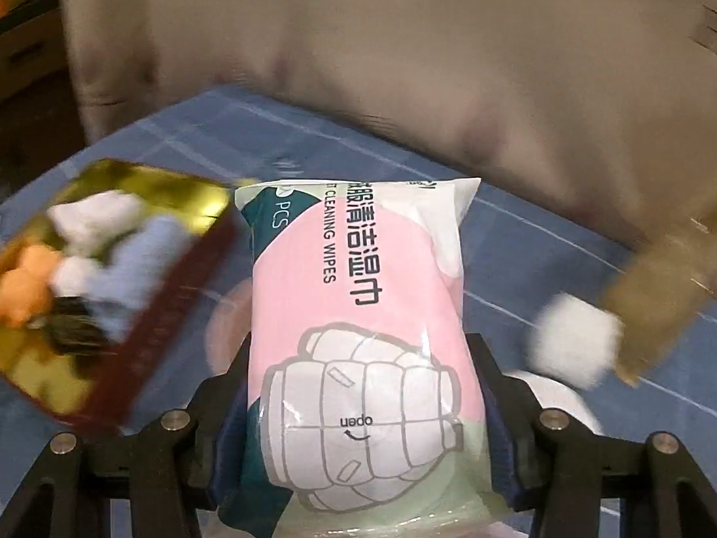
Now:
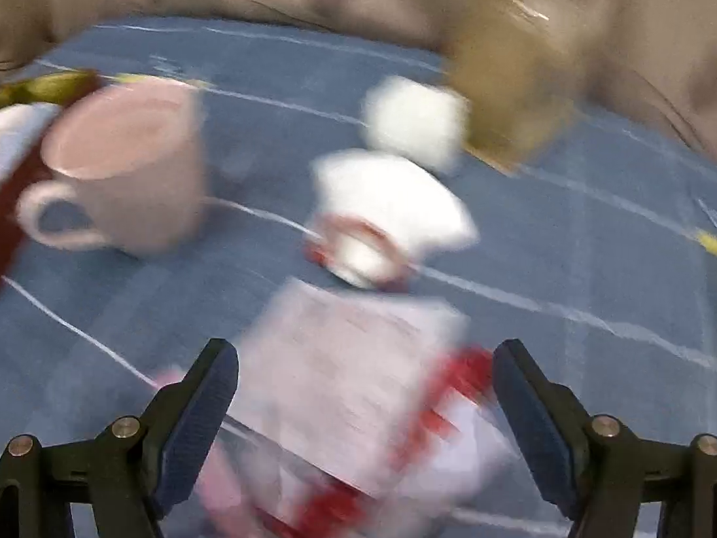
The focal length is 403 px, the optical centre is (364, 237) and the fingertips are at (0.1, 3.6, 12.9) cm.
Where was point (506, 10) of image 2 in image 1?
[674, 235]
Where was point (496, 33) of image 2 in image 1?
[661, 256]
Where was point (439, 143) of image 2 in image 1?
[591, 367]
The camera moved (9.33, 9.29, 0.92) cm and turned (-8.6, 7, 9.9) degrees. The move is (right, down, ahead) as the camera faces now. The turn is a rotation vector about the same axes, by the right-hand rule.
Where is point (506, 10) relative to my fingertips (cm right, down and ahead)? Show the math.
Same point in image 1: (674, 235)
Lens distortion: too large to triangulate
Depth ≈ 22.4 cm
Right of the camera ≈ 9.4 cm
Down from the camera ≈ -15.0 cm
From the fingertips = (right, down, depth) - fingertips = (9.4, -15.0, 22.4) - (0.1, 3.6, 12.9) = (9.3, -18.6, 9.5) cm
Would the fingertips close on that exact spot? no
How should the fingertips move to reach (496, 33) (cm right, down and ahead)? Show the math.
Same point in image 1: (661, 256)
Lens distortion: too large to triangulate
Depth ≈ 23.7 cm
Right of the camera ≈ 8.9 cm
Down from the camera ≈ -13.8 cm
From the fingertips = (right, down, depth) - fingertips = (8.9, -13.8, 23.7) - (0.1, 3.6, 12.9) = (8.8, -17.4, 10.8) cm
Would the fingertips close on that exact spot? no
